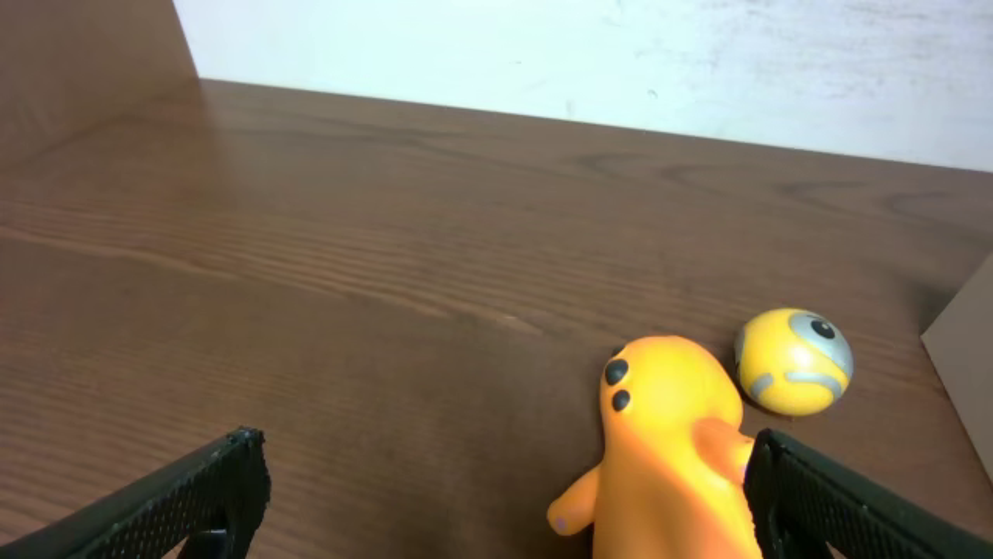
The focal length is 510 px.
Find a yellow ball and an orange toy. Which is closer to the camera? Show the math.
Yellow ball: pixel (795, 357), depth ~ 25.3 cm
Orange toy: pixel (660, 497), depth ~ 18.8 cm
Compare the depths: 18.8 < 25.3
Closer: orange toy
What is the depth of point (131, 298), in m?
0.341
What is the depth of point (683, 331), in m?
0.334
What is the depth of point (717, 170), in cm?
51.2
